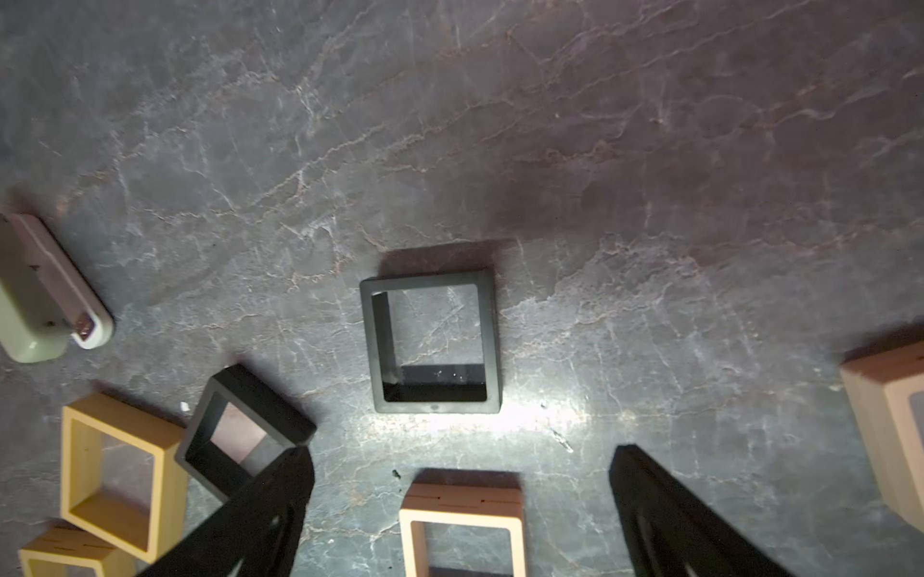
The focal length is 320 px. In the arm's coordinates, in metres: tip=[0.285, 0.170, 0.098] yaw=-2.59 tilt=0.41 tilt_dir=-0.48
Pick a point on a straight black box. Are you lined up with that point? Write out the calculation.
Straight black box: pixel (431, 340)
Where the gripper would land: (490, 365)
Error right in the picture ≈ -0.036 m
Error up in the picture ≈ 0.008 m
Picture right, in the arm's axes = (cos(yaw), sin(yaw)) = (cos(-2.59), sin(-2.59)) = (-0.852, -0.524)
Picture up, in the arm's axes = (-sin(yaw), cos(yaw)) = (0.524, -0.852)
Move = error right · picture right + error up · picture up = -0.036 · (-0.852, -0.524) + 0.008 · (0.524, -0.852) = (0.035, 0.012) m
New position = tip + move = (0.285, 0.170) + (0.035, 0.012) = (0.320, 0.182) m
Distance to move = √(0.035² + 0.012²) = 0.037 m
Lined up (within 0.02 m)? 0.037 ≥ 0.02, so no
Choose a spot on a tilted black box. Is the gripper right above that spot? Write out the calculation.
Tilted black box: pixel (244, 433)
Where the gripper would land: (490, 365)
Error right in the picture ≈ -0.172 m
Error up in the picture ≈ -0.064 m
Picture right, in the arm's axes = (cos(yaw), sin(yaw)) = (cos(-2.59), sin(-2.59)) = (-0.852, -0.524)
Picture up, in the arm's axes = (-sin(yaw), cos(yaw)) = (0.524, -0.852)
Move = error right · picture right + error up · picture up = -0.172 · (-0.852, -0.524) + (-0.064) · (0.524, -0.852) = (0.113, 0.145) m
New position = tip + move = (0.285, 0.170) + (0.113, 0.145) = (0.398, 0.315) m
Distance to move = √(0.113² + 0.145²) = 0.184 m
Lined up (within 0.02 m)? 0.184 ≥ 0.02, so no
